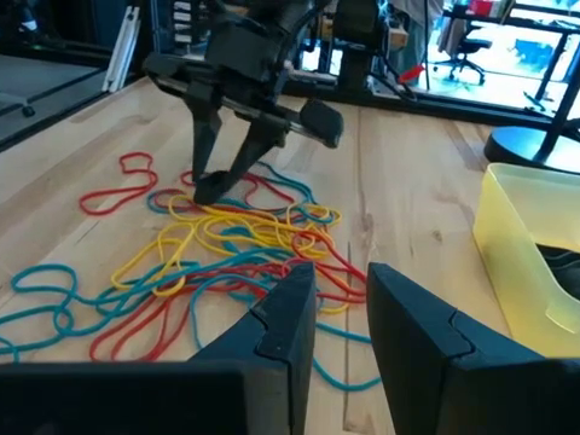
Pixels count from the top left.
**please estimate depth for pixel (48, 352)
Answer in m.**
It's about 0.232 m away.

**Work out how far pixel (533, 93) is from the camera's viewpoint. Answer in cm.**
Its depth is about 363.9 cm.

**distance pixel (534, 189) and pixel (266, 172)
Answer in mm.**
My estimate is 270 mm.

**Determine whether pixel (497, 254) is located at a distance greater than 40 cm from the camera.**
no

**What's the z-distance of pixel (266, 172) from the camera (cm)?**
Somewhere near 43.7 cm.

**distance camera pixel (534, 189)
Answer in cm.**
Roughly 36.1 cm from the viewpoint.

